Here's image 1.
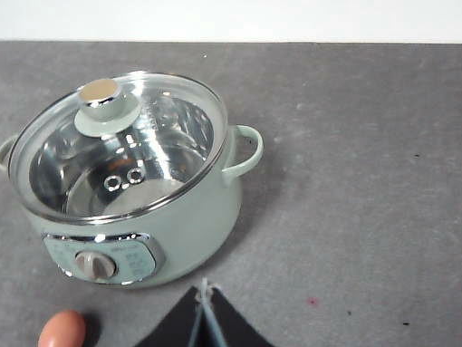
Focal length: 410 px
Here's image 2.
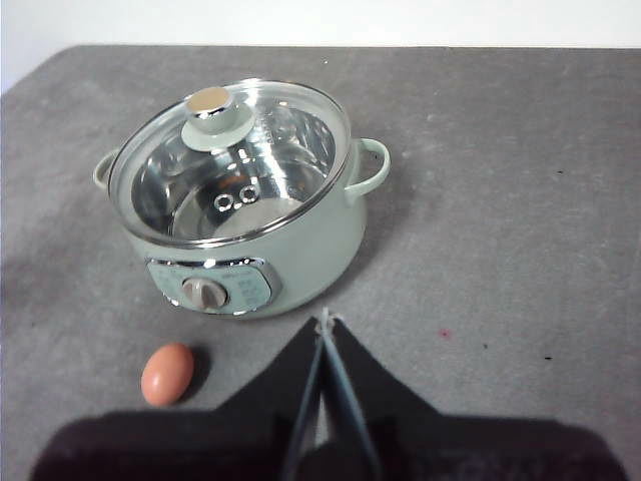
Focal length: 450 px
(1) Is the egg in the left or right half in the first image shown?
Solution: left
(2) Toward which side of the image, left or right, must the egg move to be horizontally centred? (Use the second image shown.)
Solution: right
